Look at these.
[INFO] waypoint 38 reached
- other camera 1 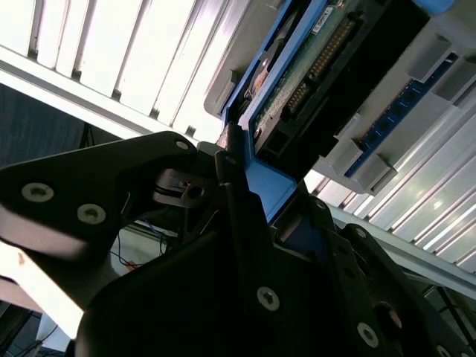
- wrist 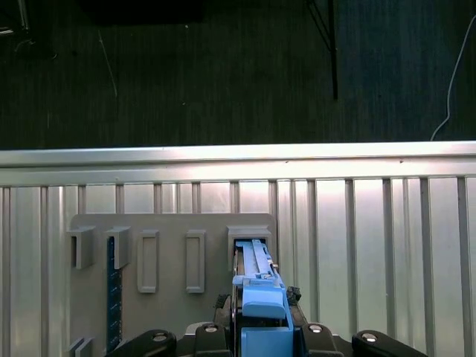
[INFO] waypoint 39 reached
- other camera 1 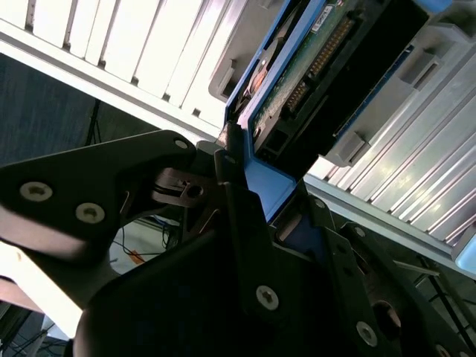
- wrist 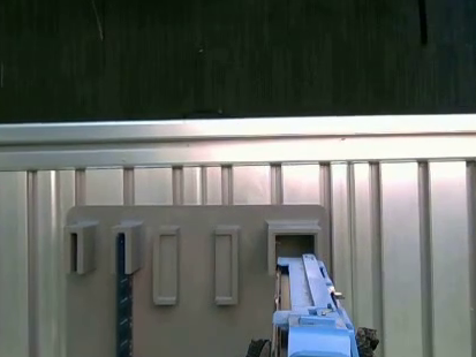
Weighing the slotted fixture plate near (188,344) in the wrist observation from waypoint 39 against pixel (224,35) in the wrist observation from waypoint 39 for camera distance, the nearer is the slotted fixture plate near (188,344) in the wrist observation from waypoint 39.
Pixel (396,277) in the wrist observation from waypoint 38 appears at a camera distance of 30 cm.
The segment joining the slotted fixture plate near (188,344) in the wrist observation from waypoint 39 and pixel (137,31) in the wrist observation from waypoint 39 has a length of 101 cm.
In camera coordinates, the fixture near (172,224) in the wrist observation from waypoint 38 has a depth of 29 cm.
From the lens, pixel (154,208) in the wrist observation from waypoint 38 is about 30 cm away.
